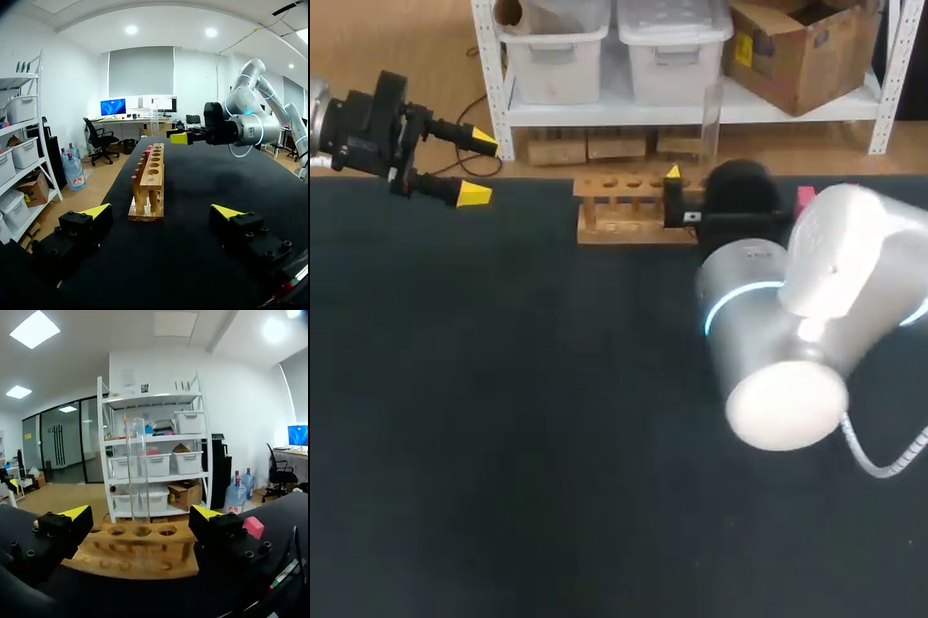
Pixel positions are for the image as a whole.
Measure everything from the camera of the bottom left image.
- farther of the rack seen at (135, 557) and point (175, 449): point (175, 449)
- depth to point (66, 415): 2.97 m
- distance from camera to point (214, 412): 1.78 m
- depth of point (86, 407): 2.94 m
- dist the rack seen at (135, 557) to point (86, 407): 3.61 m
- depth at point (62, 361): 1.53 m
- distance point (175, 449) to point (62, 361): 2.59 m
